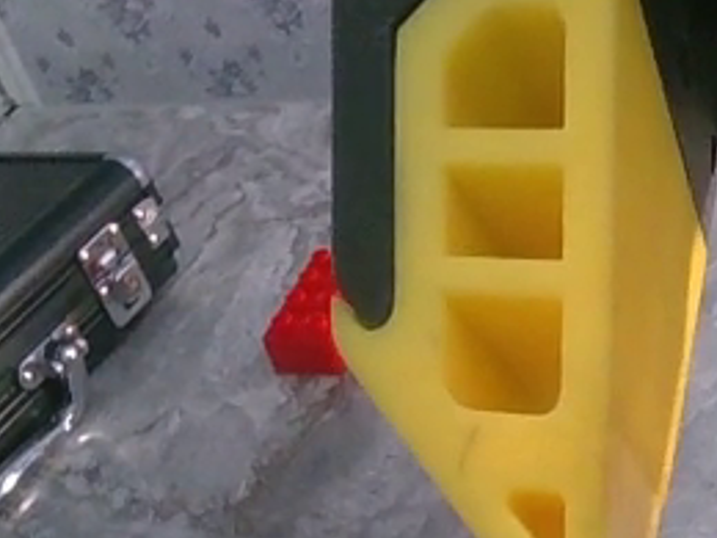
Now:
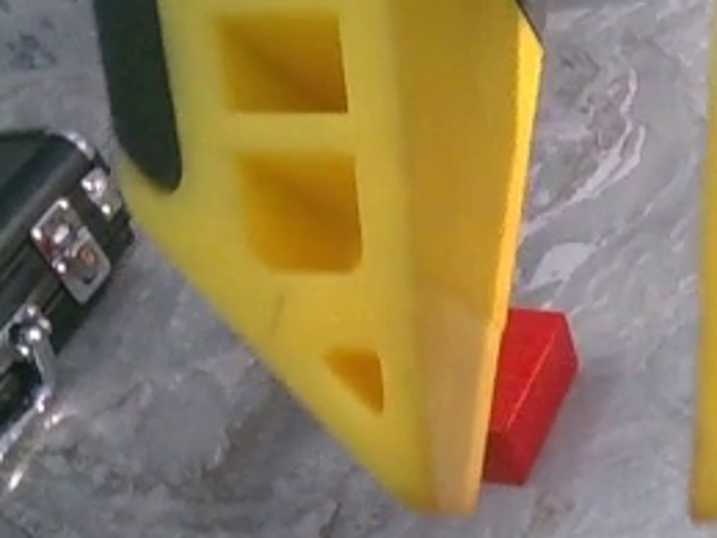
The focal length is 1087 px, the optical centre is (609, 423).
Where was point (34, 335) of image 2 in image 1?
[70, 353]
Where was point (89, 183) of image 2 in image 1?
[140, 211]
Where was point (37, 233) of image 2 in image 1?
[84, 254]
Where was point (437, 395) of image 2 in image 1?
moved
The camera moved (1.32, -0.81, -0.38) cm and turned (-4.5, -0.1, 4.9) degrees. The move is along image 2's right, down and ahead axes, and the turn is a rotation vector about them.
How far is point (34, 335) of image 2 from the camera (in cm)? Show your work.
Match in image 1: (70, 353)
Lens distortion: small
Corrected for the turn = (70, 353) rotated by (4.5, 0.1, -4.9) degrees = (61, 314)
Shift in x = 61 - 34 = 27 px
Pixels from centre = 61 - 609 = -548 px
Depth = (focal length * move right - pixels from centre * move ahead) / shift = (1087 * 1.32 - (-548) * (-0.38)) / 27 = (1434.84 - 208.24) / 27 = 1226.6 / 27 = 45.4 cm
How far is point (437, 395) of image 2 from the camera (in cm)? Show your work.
Match in image 1: it moved, so can't triangulate
Estimated depth: about 9.5 cm
